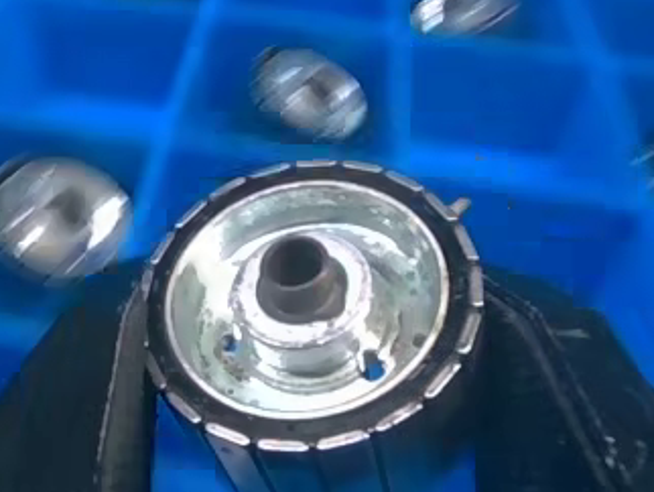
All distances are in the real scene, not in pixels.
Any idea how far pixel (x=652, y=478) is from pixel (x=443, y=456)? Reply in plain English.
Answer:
A straight line from pixel (x=652, y=478) to pixel (x=443, y=456) would be 1.1 in long.
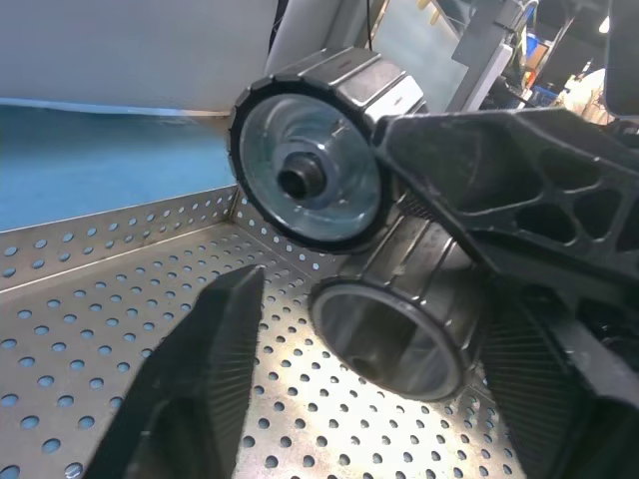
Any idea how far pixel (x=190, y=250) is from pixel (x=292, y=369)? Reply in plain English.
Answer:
A straight line from pixel (x=190, y=250) to pixel (x=292, y=369) would be 5.1 in long.
